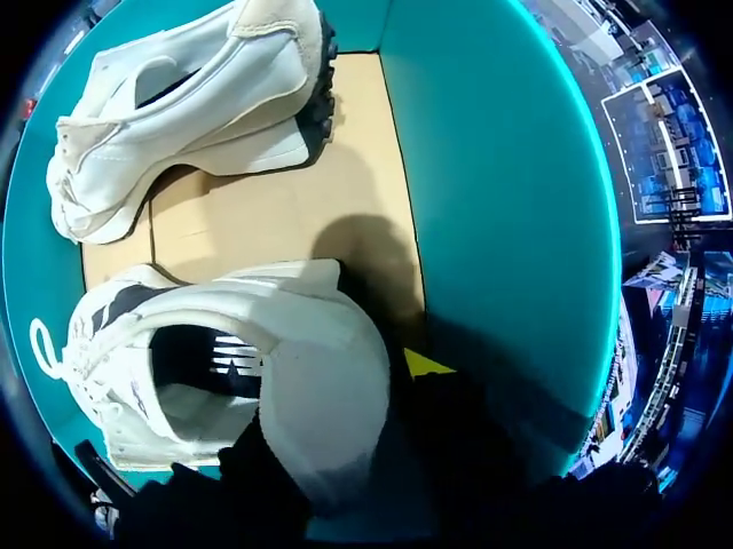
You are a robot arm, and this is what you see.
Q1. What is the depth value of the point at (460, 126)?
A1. Roughly 3.3 in

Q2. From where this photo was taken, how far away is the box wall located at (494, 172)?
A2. Roughly 2.8 in

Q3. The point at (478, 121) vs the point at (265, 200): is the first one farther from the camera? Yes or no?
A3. No

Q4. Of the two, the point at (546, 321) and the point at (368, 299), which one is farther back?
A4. The point at (368, 299)

